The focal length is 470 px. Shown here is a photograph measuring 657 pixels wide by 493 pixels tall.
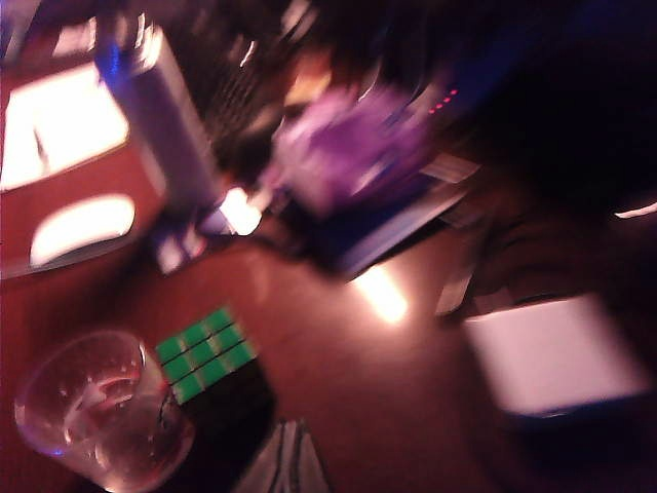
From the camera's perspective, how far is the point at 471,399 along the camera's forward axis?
1.067ft

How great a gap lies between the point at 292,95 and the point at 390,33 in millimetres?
193

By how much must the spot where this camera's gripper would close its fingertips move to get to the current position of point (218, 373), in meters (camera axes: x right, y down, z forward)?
(-0.066, 0.046, 0.207)

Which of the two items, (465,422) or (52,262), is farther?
(52,262)

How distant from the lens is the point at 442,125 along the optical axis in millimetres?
540

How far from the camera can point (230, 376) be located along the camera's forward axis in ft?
0.998

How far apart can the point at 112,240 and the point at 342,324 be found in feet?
0.926

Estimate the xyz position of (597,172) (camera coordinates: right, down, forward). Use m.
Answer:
(0.252, -0.070, 0.448)

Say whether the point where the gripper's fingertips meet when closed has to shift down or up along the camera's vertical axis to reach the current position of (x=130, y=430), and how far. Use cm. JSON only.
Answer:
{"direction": "down", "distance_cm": 7.6}

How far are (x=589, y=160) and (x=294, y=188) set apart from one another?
0.295m

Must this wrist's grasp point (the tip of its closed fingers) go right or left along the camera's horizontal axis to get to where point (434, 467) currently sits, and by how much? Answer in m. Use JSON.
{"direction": "right", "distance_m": 0.073}

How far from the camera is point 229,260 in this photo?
18.09 inches

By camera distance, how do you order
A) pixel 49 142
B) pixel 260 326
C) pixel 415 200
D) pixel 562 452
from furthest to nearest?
pixel 49 142, pixel 415 200, pixel 260 326, pixel 562 452

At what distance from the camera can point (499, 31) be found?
0.632 meters

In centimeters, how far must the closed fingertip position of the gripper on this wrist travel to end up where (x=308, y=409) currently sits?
25.7

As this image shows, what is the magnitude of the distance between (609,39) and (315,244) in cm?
49.2

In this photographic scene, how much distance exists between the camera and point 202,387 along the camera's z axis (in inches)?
11.70

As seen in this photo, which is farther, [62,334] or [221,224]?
[221,224]

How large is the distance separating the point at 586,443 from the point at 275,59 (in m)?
0.636

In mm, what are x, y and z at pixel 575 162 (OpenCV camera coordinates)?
(238, -81, 463)

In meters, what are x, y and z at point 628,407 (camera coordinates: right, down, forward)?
(0.183, 0.101, 0.290)

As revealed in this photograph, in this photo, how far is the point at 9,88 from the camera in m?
0.830

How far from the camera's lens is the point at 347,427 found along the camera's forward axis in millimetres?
325

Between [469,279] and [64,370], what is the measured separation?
308 mm

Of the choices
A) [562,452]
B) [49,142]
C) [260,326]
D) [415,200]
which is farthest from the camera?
[49,142]

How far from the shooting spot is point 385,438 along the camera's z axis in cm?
31.6

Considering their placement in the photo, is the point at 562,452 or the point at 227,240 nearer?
the point at 562,452
